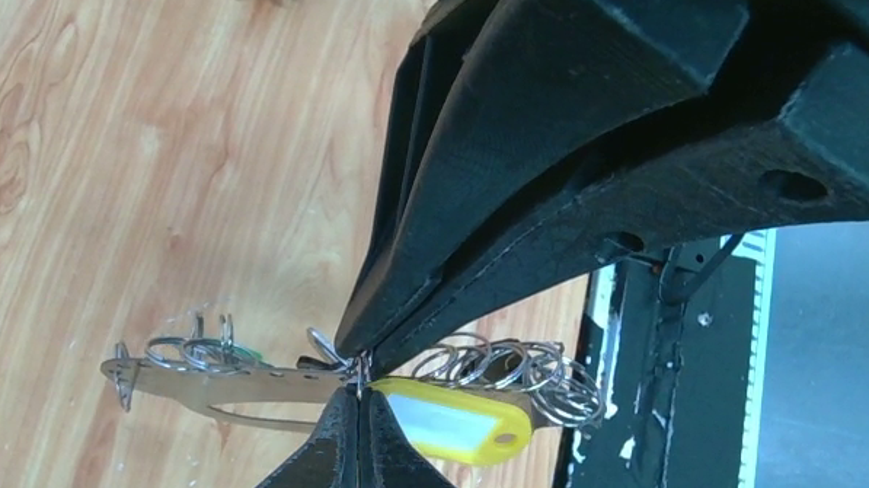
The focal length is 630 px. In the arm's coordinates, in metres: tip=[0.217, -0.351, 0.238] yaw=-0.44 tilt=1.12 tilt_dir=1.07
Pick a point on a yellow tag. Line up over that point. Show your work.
Yellow tag: at (456, 423)
Spot straight below the gripper: (308, 441)
Offset right in the image ≈ 0.024 m
Offset up in the image ≈ -0.005 m (measured in the arm's xy plane; from this camera angle, the point appears above the landing spot)
Image right, in the arm's axes = (cos(yaw), sin(yaw)) = (cos(-0.44), sin(-0.44)) = (0.905, -0.426)
Image up, in the arm's axes = (-sin(yaw), cos(yaw)) = (0.426, 0.905)
Move = offset right × image right + offset up × image up = 0.024 × (0.905, -0.426) + (-0.005) × (0.426, 0.905) = (0.020, -0.015) m
Goal = tip + move = (0.217, -0.351) + (0.020, -0.015) = (0.237, -0.366) m
Length of the move = √(0.020² + (-0.015)²) = 0.025 m
Lined up before the move (within 0.02 m)? 0.025 ≥ 0.02, so no
